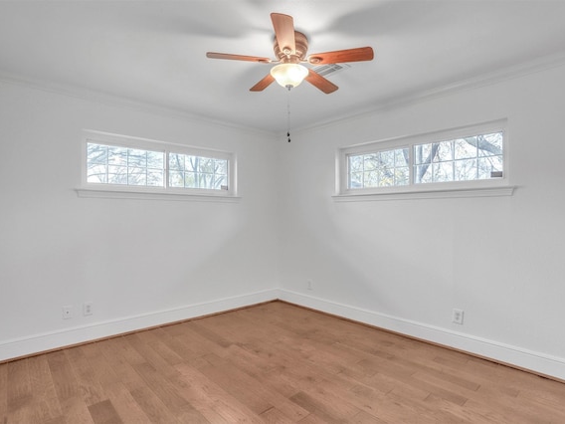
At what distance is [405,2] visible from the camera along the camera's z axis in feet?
5.99

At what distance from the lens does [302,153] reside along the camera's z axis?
14.5ft

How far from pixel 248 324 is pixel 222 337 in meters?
0.44

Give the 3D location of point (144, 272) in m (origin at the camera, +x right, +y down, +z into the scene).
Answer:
(-1.48, 0.65, 3.49)

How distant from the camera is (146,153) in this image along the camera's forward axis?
363 cm

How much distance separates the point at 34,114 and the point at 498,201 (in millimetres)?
4071

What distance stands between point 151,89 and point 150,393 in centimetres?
256

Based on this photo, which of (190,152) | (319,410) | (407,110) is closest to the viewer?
(319,410)

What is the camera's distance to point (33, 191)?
2850 millimetres

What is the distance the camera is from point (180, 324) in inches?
142

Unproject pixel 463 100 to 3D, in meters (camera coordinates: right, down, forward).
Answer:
(1.63, -1.01, 2.93)

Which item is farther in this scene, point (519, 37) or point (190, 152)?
point (190, 152)

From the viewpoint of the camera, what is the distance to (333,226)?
13.1 ft

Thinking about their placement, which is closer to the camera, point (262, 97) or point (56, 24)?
point (56, 24)

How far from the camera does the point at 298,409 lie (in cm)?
203

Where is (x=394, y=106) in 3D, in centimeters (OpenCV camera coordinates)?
(117, -111, 340)

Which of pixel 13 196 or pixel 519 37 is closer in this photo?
pixel 519 37

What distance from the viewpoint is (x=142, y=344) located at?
3.05 meters

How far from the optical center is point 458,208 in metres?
2.96

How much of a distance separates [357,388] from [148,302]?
7.71 feet

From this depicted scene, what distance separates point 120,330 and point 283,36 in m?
3.11

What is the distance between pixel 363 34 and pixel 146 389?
2828 millimetres

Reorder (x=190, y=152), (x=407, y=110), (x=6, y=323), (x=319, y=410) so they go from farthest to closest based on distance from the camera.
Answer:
(x=190, y=152), (x=407, y=110), (x=6, y=323), (x=319, y=410)
